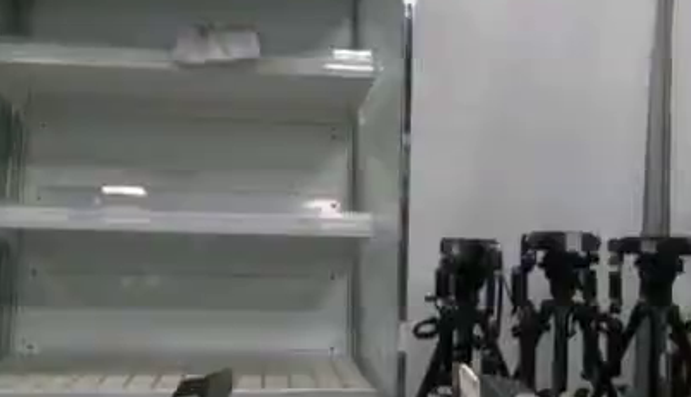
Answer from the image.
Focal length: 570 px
Compute the norm of the vector from the spot at (547, 30) to the spot at (18, 183). [metres] Tell me briefly.
As the crow flies, the spot at (547, 30) to the spot at (18, 183) is 1.72 m.
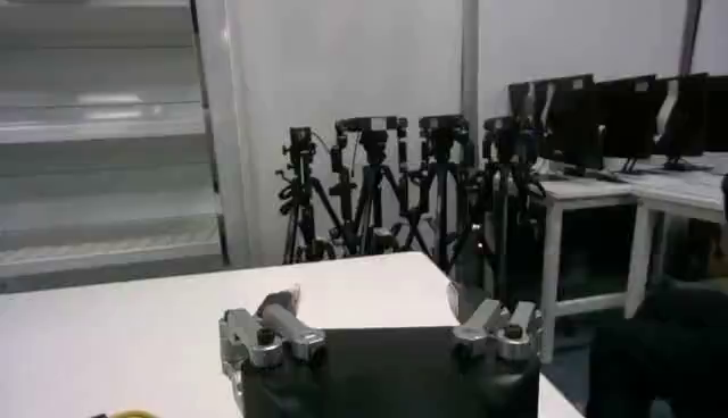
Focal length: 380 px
Compute the norm of the vector from the spot at (116, 18) to the spot at (631, 51). [metres] Tell me briefly.
As the crow flies, the spot at (116, 18) to the spot at (631, 51) is 2.33 m.
